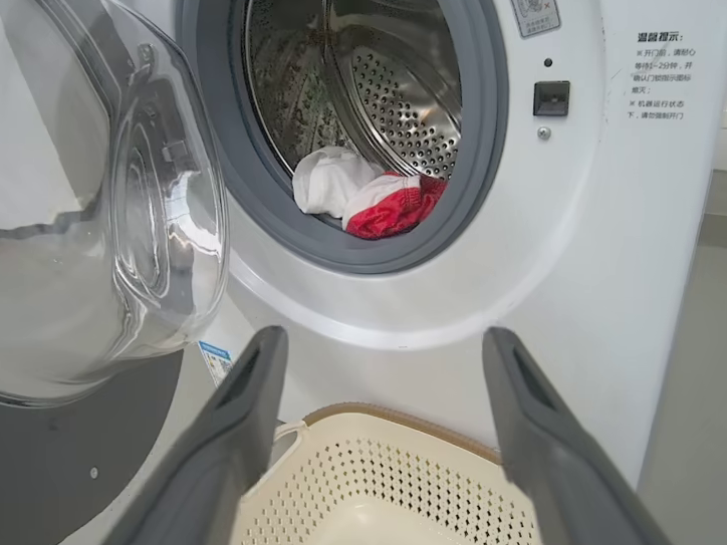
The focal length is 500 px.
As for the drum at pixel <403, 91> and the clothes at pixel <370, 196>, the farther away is the drum.
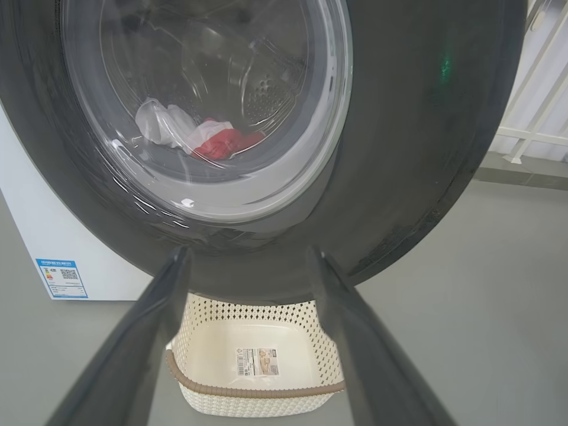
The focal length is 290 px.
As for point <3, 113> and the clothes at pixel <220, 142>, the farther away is the clothes at pixel <220, 142>.
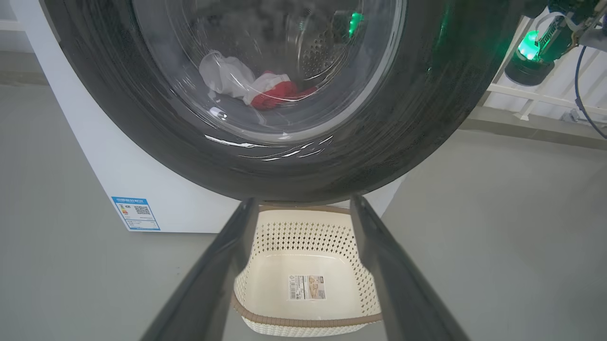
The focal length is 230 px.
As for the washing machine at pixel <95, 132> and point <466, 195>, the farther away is point <466, 195>.
